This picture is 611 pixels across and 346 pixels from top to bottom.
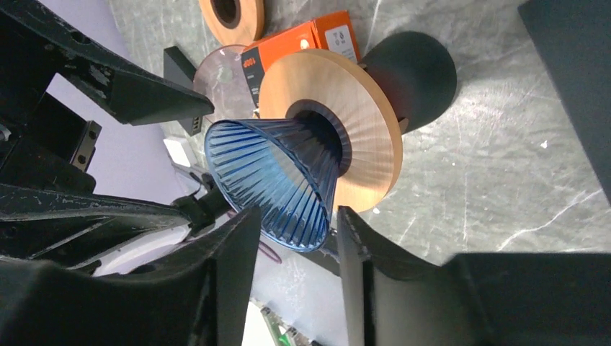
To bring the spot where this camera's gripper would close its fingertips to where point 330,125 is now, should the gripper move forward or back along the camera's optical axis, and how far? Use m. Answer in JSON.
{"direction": "forward", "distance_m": 0.057}

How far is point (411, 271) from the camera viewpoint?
39mm

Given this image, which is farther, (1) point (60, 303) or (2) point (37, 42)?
(2) point (37, 42)

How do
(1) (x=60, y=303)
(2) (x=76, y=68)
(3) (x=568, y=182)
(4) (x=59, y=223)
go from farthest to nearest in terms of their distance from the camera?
(3) (x=568, y=182) > (2) (x=76, y=68) > (4) (x=59, y=223) > (1) (x=60, y=303)

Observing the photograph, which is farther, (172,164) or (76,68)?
(172,164)

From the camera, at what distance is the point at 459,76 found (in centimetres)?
27.4

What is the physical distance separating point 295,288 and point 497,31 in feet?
2.234

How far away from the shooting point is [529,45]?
230 mm

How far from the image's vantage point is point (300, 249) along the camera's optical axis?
19.7cm

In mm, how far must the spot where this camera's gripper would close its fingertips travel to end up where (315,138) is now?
54

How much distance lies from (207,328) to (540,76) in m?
0.279

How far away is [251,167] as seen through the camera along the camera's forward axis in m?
0.221

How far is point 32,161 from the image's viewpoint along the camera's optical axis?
169mm

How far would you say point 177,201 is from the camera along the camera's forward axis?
675 mm

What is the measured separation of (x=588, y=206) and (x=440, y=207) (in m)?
0.130

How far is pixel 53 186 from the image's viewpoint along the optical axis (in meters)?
0.178

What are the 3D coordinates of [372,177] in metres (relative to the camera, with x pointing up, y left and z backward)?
(-0.004, -0.040, -0.201)

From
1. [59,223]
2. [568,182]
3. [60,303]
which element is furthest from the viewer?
[568,182]

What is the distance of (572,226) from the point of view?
0.272m

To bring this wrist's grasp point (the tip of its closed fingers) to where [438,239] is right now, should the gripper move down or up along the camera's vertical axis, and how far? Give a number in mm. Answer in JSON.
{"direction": "down", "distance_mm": 65}

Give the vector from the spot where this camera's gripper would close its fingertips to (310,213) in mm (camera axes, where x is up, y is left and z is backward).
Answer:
(-9, -6, -61)

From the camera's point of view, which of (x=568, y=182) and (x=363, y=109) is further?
(x=568, y=182)

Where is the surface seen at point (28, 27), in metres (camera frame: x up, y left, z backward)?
(0.075, 0.146, -0.160)

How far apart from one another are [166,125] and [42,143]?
2.212ft

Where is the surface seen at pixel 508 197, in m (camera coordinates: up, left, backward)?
(-0.025, -0.189, -0.298)

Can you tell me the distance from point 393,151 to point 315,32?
163 millimetres

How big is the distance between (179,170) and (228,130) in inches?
31.37
